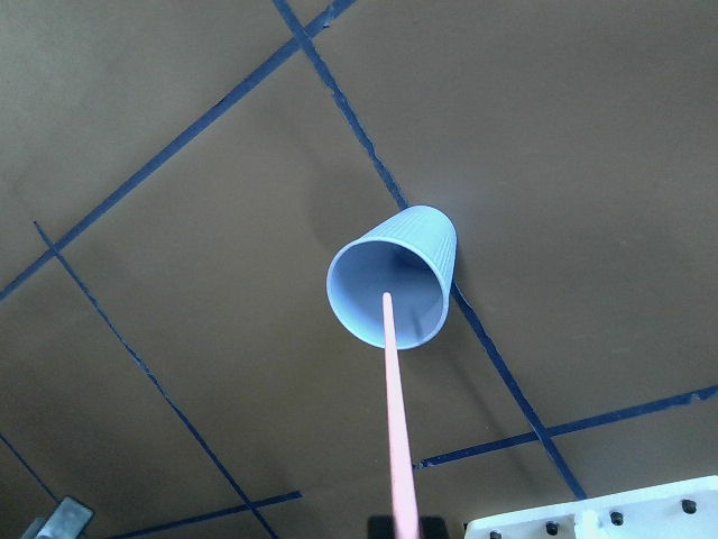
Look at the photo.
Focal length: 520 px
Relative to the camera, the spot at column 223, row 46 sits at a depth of 42 cm.
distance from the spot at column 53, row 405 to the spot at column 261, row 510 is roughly 34 cm
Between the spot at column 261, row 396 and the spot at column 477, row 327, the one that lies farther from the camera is the spot at column 261, row 396.
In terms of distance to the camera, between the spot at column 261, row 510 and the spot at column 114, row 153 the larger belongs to the spot at column 261, row 510.
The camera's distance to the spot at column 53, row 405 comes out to 73 cm.
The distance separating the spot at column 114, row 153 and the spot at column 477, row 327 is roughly 38 cm.
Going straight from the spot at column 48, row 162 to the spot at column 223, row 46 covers 26 cm.
